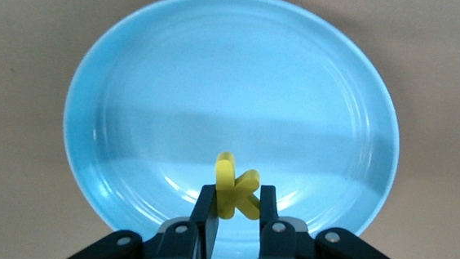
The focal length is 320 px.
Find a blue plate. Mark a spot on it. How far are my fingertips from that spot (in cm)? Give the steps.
Where the fingertips would meet: at (238, 203), depth ≈ 16.4 cm
Blue plate: at (240, 88), depth ≈ 18.9 cm
Forward = object depth - fingertip depth = 18.9 - 16.4 = 2.5 cm
Right of the fingertips ≈ -0.1 cm
Down from the fingertips ≈ -5.9 cm
Straight-line distance = √(forward² + right² + down²) = √(2.5² + (-0.1)² + (-5.9)²) = 6.4 cm
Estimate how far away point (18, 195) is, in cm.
23.7
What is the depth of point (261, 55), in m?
0.180
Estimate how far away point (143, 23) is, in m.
0.163
